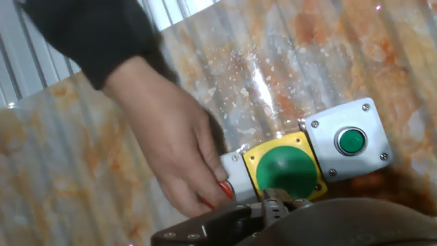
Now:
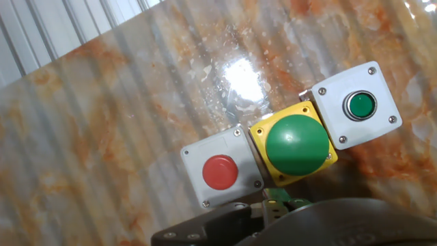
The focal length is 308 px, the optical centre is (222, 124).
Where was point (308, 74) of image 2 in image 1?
[309, 102]
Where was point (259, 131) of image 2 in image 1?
[252, 158]
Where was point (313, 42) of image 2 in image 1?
[316, 70]
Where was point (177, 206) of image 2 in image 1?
[175, 219]
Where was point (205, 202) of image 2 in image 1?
hidden
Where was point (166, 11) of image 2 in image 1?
[176, 35]
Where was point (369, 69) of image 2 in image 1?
[364, 105]
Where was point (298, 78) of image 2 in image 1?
[299, 105]
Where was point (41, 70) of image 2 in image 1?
[61, 84]
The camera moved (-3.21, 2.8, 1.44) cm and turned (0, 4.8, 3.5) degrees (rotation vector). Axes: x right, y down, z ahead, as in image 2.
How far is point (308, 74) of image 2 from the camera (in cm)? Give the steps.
In image 1: (309, 102)
Lens distortion: small
With the camera's turn undone = (309, 102) rotated by (0, -4.8, -3.5) degrees = (280, 98)
Parallax in x = 280 - 308 = -28 px
Pixels from centre = 280 - 222 = 58 px
Depth = (focal length × move right - pixels from centre × move ahead) / parallax = (308 × (-3.21) - 58 × 1.44) / (-28) = (-988.68 - 83.52) / (-28) = -1072.2 / (-28) = 38.3 cm
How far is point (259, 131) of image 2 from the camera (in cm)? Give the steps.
In image 1: (252, 158)
Lens distortion: small
With the camera's turn undone = (252, 158) rotated by (0, -4.8, -3.5) degrees = (228, 157)
Parallax in x = 228 - 259 = -31 px
Pixels from centre = 228 - 222 = 6 px
Depth = (focal length × move right - pixels from centre × move ahead) / parallax = (308 × (-3.21) - 6 × 1.44) / (-31) = (-988.68 - 8.64) / (-31) = -997.32 / (-31) = 32.2 cm
